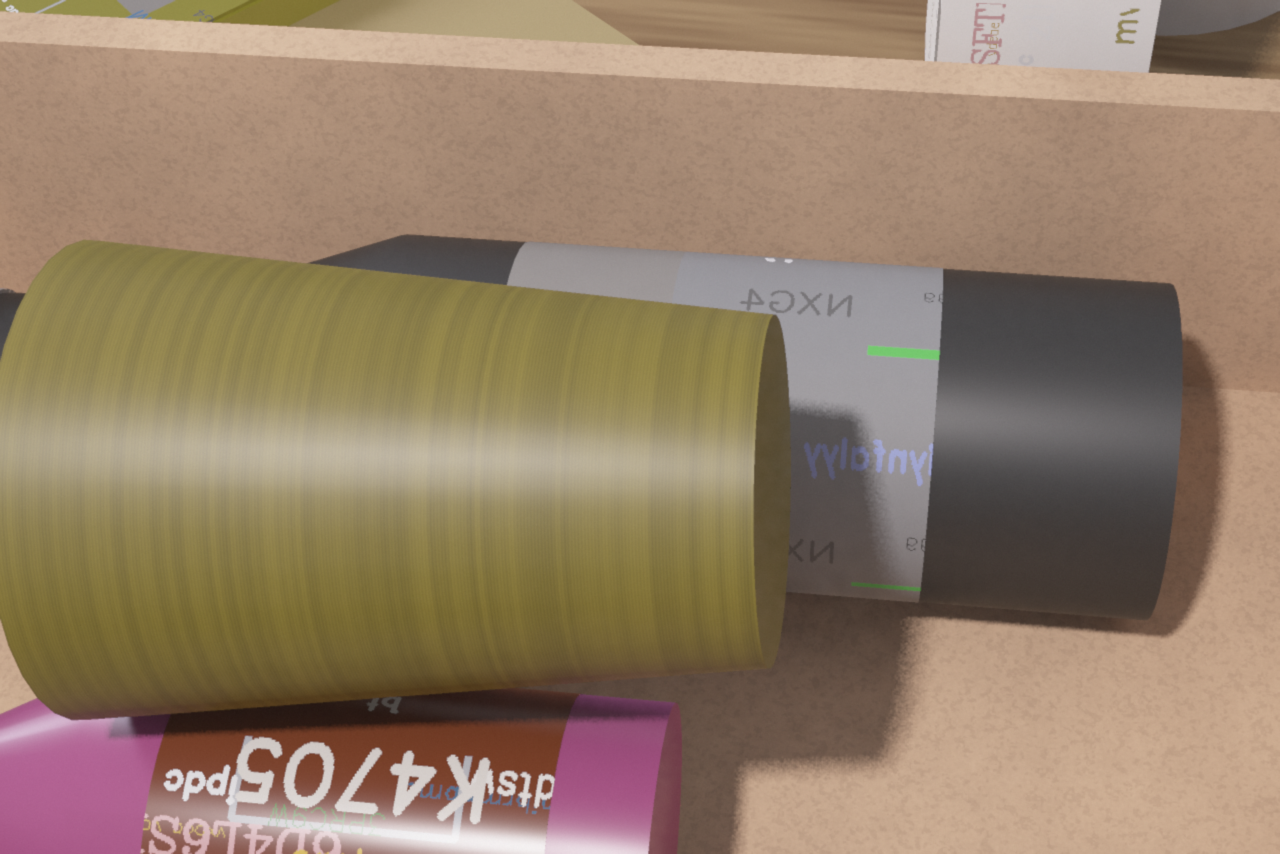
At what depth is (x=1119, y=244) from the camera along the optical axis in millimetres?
410

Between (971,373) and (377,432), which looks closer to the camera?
(377,432)

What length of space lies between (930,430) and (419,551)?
110 millimetres

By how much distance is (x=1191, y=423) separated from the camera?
430 mm

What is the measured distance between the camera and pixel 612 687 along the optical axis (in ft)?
1.291

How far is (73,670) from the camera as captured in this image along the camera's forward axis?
0.297 meters

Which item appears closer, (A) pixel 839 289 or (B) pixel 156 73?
(A) pixel 839 289

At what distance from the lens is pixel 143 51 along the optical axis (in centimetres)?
40.6

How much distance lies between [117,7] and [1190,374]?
265mm

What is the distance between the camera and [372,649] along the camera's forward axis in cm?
29.3

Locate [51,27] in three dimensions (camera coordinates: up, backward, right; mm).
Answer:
(75, -411, -111)

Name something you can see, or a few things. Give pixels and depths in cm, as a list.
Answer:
- cup (377, 485): 28.3 cm

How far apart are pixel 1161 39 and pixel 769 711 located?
0.710 ft

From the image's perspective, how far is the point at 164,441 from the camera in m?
0.286

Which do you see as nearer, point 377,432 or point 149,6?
point 377,432

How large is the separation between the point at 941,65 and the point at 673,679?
0.121 meters

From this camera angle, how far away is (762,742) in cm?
38.4

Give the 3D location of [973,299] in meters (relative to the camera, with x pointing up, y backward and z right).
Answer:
(0.022, -0.372, 0.057)
